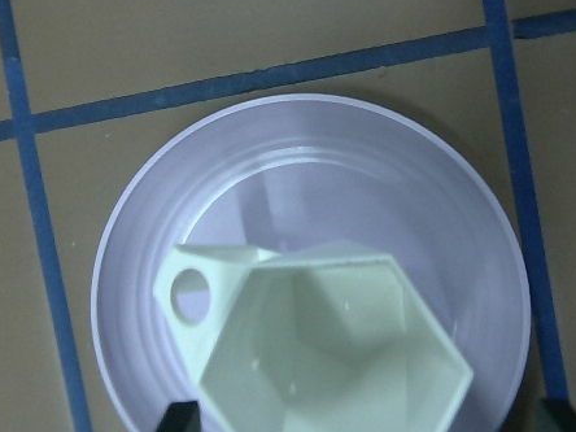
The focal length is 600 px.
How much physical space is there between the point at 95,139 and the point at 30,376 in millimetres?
142

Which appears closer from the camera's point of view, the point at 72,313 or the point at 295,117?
the point at 295,117

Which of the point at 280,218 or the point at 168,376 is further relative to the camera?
the point at 168,376

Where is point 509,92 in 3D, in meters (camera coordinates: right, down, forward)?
(0.109, -0.061, 0.288)

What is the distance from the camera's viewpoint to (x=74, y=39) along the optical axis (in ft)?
1.07

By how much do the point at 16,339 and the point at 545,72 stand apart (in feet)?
1.05

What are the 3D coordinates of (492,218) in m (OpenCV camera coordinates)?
(0.097, 0.001, 0.280)

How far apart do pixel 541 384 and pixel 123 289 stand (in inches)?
8.69

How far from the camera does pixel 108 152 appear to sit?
33.1cm

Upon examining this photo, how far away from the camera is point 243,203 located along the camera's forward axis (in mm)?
310

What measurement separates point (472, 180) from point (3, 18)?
0.26 m

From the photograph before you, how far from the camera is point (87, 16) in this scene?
323 millimetres

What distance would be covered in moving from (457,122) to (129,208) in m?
0.17

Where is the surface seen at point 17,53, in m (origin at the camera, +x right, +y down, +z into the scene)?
(-0.147, -0.088, 0.333)

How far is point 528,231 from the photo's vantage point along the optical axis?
0.29 metres

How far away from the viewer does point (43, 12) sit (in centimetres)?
32.8

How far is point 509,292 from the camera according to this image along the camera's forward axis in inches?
11.12

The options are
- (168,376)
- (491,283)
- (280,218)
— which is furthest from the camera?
(168,376)

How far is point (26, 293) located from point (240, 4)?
0.656 ft

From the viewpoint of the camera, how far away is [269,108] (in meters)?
0.29

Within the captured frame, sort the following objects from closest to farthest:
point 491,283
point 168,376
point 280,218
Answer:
point 491,283 < point 280,218 < point 168,376

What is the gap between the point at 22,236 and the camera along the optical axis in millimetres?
346

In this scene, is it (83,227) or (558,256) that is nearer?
(558,256)
